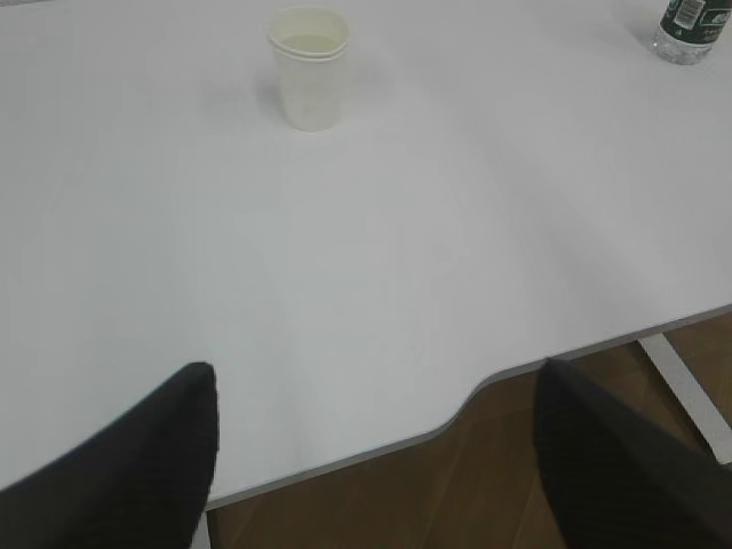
### Give me the depth of the cup at <310, 68>. [inches]
18.5 inches

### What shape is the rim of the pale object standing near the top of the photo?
Round, like a circle

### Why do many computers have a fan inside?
The fan moves air over the parts to keep them from getting too hot.

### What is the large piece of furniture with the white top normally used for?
It is normally used for putting things on, or for working or eating at.

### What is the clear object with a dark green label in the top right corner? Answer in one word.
Bottle

